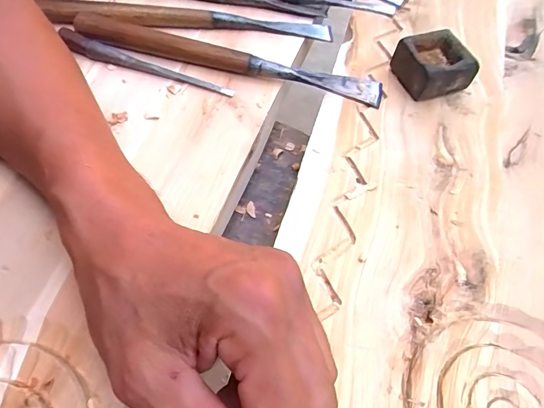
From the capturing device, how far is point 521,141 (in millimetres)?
301

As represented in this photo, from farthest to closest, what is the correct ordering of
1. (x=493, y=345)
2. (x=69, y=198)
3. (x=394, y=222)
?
(x=394, y=222), (x=493, y=345), (x=69, y=198)

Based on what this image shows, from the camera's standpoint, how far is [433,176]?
280 mm

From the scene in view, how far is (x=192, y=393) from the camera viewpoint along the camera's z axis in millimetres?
156

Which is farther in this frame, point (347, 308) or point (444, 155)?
point (444, 155)

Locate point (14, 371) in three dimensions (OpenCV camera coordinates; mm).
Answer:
(-132, 86, 206)

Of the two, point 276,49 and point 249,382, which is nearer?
point 249,382

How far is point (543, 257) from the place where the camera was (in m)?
0.254

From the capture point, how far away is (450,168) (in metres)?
0.285

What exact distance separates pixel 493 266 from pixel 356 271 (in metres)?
0.086

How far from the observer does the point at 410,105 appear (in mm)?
315

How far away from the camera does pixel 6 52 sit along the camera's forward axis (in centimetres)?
23.1

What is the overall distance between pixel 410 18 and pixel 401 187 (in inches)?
7.75

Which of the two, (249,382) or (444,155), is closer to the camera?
(249,382)

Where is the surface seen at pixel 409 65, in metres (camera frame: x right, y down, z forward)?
(0.106, -0.107, 0.310)

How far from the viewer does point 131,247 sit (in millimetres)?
175

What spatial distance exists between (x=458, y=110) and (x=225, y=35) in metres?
0.209

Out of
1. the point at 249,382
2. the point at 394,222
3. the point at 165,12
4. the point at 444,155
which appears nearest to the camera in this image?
the point at 249,382

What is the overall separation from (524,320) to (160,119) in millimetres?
269

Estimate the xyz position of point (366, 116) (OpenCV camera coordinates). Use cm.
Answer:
(7.3, -6.7, 30.7)

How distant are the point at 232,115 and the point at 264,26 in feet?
0.356

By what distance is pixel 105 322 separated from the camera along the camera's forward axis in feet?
0.523

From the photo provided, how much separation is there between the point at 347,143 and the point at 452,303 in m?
0.127
